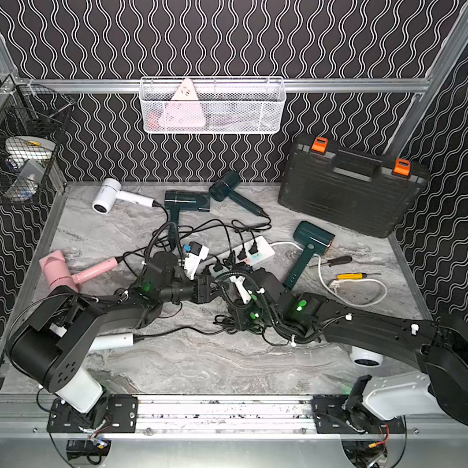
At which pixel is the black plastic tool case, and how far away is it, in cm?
(371, 195), 94.7 cm
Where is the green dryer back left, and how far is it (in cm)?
(176, 200), 110.3 cm
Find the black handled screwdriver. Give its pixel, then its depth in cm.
(346, 258), 102.1 cm
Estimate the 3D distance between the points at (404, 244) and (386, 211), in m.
0.215
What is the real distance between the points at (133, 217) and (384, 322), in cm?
82.0
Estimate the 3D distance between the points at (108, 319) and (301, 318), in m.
0.342
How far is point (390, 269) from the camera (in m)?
1.010
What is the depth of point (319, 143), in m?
0.946
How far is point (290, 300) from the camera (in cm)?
65.0
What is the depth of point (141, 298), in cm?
70.4
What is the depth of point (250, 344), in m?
0.865
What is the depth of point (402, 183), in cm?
88.7
